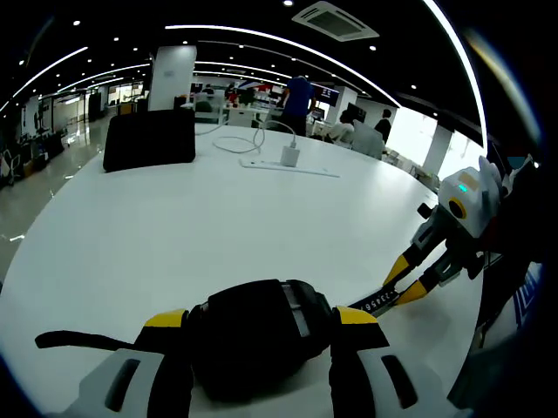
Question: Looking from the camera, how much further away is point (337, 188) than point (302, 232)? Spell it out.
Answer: seven inches

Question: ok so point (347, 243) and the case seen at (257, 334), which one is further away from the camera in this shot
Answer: point (347, 243)

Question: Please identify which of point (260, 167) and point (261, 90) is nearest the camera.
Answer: point (260, 167)

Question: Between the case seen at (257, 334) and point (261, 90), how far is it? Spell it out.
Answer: two hundred sixty-two inches

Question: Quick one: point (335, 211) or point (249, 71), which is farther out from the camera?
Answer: point (249, 71)

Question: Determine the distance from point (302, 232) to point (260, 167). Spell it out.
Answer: nine inches

